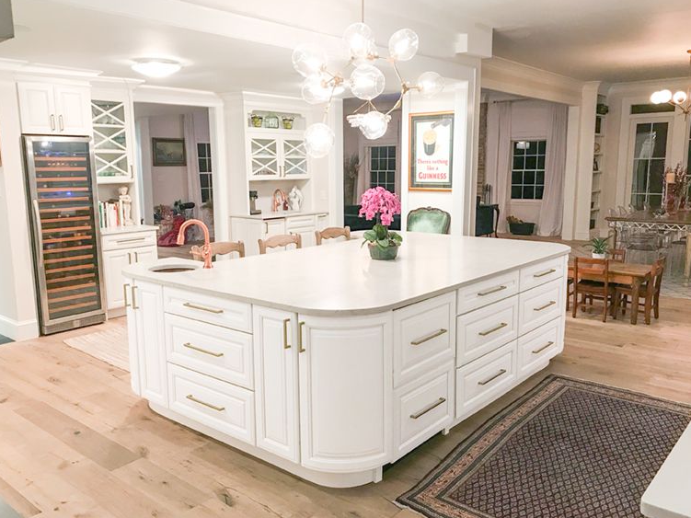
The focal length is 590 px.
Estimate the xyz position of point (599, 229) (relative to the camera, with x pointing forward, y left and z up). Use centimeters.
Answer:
(1105, -478, 55)

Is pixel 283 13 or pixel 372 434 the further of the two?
pixel 283 13

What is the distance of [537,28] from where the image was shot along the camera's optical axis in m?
5.75

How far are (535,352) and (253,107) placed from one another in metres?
5.04

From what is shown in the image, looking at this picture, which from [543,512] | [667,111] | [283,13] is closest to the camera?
[543,512]

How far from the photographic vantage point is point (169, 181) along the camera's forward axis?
11394 mm

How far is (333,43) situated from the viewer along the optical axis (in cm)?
445

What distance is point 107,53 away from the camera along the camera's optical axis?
15.1 feet

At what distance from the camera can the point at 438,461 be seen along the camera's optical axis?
293 centimetres

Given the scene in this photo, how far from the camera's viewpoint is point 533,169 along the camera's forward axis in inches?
449

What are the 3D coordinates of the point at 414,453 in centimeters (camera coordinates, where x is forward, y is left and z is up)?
(302, -36, -100)

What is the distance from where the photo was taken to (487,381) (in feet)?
11.1

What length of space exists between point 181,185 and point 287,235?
25.0 ft

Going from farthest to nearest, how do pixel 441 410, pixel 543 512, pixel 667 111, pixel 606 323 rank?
1. pixel 667 111
2. pixel 606 323
3. pixel 441 410
4. pixel 543 512

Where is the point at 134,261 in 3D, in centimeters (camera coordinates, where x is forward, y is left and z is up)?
(593, 213, -3)

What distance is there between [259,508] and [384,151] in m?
10.2

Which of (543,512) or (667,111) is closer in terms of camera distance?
(543,512)

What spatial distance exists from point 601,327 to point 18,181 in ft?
17.3

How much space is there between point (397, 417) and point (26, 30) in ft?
10.9

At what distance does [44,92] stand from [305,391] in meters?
4.13

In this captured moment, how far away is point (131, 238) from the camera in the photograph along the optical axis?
5.95 metres

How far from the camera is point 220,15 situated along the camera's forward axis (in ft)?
12.3

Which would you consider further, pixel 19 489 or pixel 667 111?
pixel 667 111
